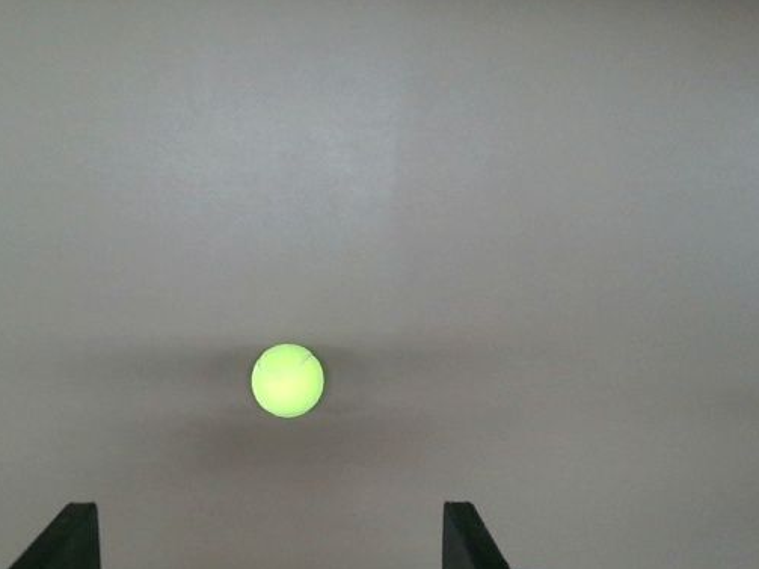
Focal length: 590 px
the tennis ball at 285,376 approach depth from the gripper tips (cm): 33.3
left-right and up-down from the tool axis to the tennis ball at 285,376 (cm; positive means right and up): (-1.0, -3.8)
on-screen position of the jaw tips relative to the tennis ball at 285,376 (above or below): below
